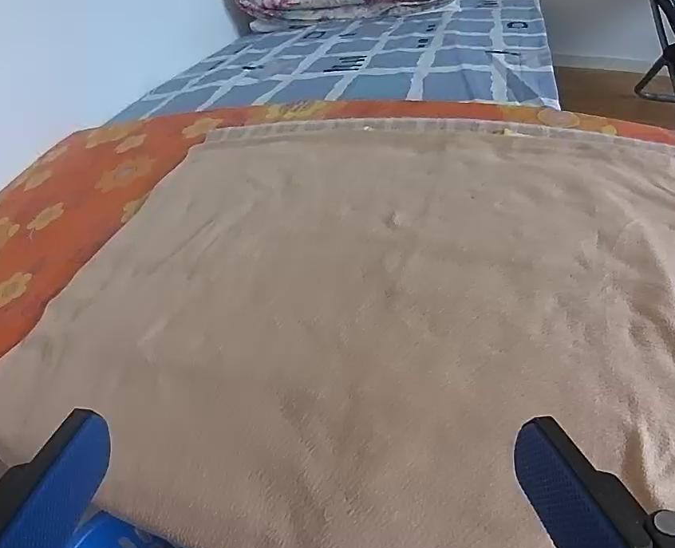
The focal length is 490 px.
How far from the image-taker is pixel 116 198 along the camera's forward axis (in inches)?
24.89

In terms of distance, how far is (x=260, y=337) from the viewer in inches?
14.49

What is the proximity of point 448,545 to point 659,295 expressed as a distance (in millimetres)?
250

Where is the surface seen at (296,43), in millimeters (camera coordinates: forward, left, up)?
(1254, 108, 639)

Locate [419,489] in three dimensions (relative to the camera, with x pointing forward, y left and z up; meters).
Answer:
(0.260, -0.048, -0.123)

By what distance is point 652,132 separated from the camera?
57.5 cm

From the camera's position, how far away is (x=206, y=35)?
137.8 cm

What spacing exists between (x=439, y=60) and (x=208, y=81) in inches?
21.42

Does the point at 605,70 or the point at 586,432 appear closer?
the point at 586,432

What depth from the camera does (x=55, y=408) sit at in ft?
1.12

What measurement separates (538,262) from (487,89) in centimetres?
48.8

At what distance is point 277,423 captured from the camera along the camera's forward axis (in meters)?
0.31

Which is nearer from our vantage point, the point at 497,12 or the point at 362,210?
the point at 362,210

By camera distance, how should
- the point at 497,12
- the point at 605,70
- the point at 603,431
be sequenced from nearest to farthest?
the point at 603,431 < the point at 497,12 < the point at 605,70

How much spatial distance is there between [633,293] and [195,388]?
0.34 m

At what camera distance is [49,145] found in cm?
93.1

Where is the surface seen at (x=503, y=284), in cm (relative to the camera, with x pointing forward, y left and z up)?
(36.9, -12.9, -0.8)

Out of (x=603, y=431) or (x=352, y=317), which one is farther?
(x=352, y=317)

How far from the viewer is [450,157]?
0.52 m

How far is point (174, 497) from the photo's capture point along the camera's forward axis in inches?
10.92

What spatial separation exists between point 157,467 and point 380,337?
0.589 feet

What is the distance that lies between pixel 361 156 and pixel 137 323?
0.31 m

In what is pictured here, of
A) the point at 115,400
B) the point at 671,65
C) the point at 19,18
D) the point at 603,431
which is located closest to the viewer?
the point at 603,431
